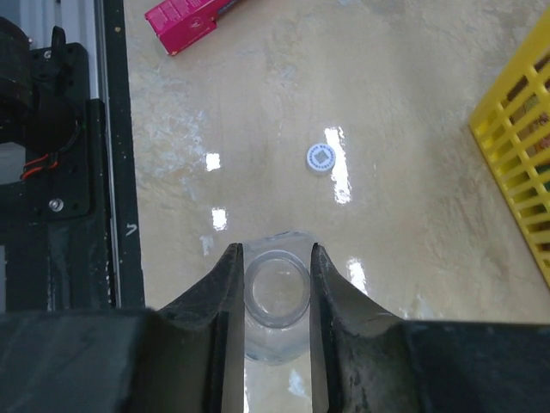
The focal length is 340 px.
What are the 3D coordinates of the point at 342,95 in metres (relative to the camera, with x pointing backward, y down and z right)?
(-0.357, -0.122, 0.064)

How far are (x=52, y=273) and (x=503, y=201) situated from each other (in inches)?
18.03

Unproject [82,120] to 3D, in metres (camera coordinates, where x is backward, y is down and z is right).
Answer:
(-0.362, -0.098, -0.215)

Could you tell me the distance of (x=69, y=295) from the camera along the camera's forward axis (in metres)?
0.341

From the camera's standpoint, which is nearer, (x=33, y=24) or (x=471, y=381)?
(x=471, y=381)

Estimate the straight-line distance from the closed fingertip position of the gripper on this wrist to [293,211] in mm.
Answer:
194

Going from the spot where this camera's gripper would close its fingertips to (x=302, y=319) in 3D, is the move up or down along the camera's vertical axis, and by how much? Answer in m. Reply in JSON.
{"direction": "down", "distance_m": 0.026}

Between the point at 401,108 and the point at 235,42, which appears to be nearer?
the point at 401,108

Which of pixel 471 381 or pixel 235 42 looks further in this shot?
pixel 235 42

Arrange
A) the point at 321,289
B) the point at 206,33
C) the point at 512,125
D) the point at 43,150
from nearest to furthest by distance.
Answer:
1. the point at 321,289
2. the point at 512,125
3. the point at 43,150
4. the point at 206,33

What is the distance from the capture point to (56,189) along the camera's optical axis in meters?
0.351

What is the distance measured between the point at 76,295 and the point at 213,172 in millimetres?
188

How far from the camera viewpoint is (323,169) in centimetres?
33.4

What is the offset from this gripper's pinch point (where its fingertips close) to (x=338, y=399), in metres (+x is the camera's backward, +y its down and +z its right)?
(0.078, 0.022, 0.013)

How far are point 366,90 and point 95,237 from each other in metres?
0.323

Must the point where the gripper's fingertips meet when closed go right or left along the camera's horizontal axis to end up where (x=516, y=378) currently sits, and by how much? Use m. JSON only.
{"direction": "right", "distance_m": 0.023}

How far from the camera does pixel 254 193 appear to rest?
348 mm

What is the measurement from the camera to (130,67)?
382 mm

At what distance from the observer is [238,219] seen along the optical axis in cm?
34.5

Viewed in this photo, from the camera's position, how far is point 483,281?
1.041ft

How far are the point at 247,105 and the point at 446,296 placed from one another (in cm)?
27.8

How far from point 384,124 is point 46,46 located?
39.5cm

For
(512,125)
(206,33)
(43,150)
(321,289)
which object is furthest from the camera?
(206,33)

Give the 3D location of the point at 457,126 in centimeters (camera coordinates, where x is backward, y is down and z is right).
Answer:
(-34.2, -8.7, 17.9)

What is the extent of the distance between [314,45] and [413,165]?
170mm

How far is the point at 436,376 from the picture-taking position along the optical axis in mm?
31

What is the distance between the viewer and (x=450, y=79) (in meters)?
0.350
